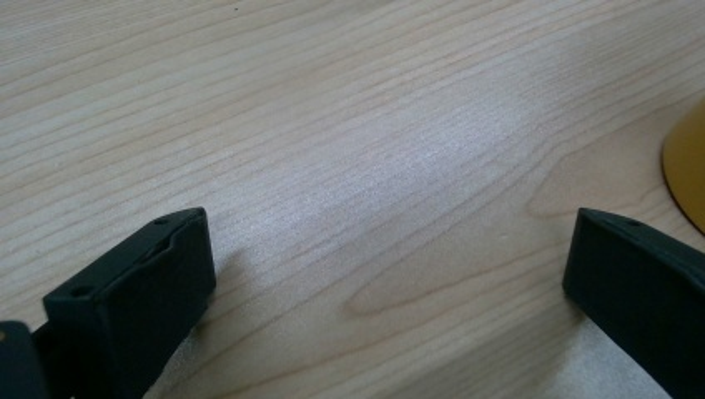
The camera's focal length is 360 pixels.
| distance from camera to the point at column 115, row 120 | 12.0 cm |
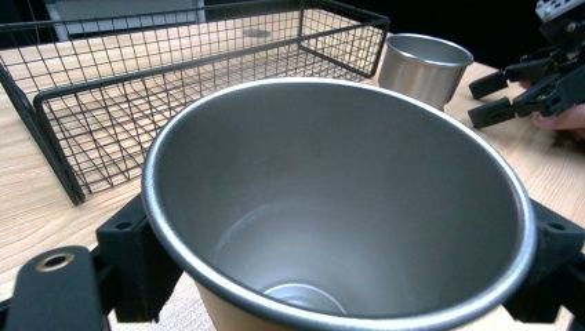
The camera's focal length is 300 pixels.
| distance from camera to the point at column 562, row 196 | 26.1 cm |
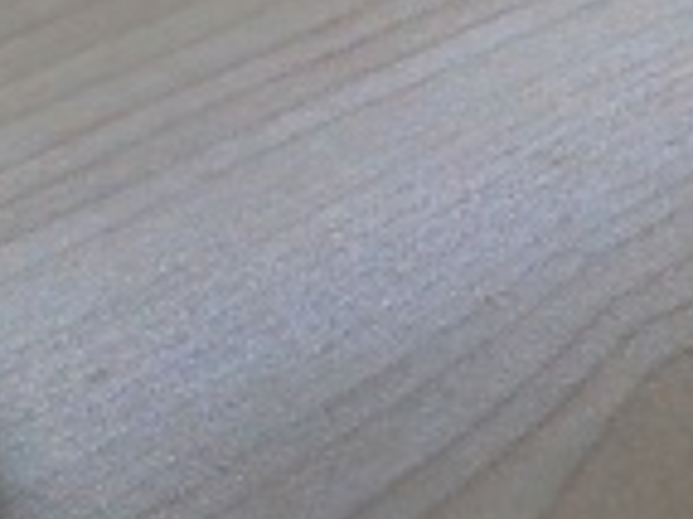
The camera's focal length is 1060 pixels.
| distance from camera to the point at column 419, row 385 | 10.3 cm |
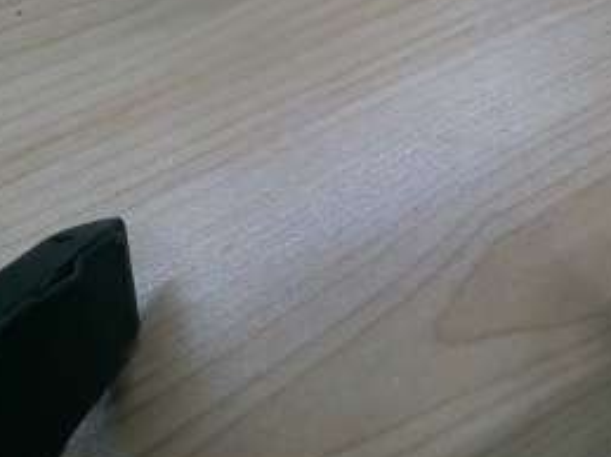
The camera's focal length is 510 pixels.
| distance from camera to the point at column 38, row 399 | 6.6 cm |
